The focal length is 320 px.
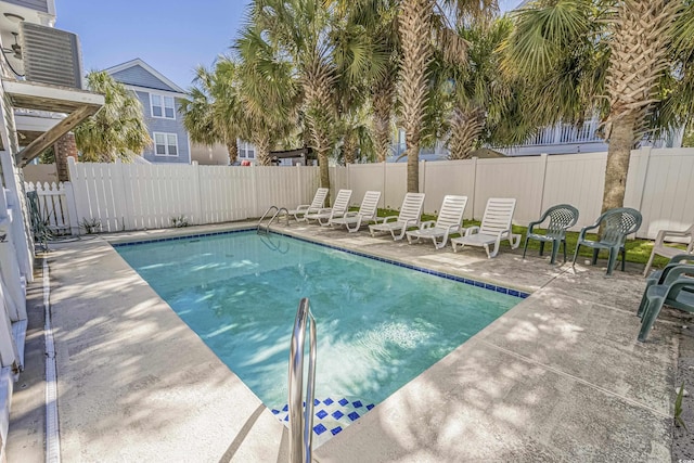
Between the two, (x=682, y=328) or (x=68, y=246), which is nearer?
(x=682, y=328)

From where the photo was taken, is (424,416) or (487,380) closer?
(424,416)

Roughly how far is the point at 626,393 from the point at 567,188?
726cm

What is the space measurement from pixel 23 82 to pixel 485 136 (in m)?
12.4

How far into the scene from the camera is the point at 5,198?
12.1 ft

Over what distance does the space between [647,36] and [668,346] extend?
15.9 feet

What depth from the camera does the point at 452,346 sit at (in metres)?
3.68

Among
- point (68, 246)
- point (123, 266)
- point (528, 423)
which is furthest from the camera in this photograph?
point (68, 246)

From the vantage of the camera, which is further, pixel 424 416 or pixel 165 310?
pixel 165 310

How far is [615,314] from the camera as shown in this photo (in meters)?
3.58

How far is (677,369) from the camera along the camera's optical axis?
2572 millimetres

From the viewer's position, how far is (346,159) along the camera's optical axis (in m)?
18.0

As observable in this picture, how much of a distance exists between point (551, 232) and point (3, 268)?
24.6 ft

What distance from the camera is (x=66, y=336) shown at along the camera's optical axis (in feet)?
10.4

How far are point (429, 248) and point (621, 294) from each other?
342cm

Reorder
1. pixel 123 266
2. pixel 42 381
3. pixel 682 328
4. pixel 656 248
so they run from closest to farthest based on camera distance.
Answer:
pixel 42 381 < pixel 682 328 < pixel 656 248 < pixel 123 266

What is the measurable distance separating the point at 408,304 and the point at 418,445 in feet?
9.67

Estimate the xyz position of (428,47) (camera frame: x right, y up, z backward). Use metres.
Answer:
(2.14, 4.83, -8.45)

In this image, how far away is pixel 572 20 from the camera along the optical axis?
17.8ft

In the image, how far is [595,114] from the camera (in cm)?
822

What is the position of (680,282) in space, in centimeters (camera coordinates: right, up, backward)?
(292, -45, -282)

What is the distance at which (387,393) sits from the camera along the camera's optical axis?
2.93 m

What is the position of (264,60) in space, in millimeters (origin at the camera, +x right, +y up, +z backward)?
(-2472, 5105, -9617)
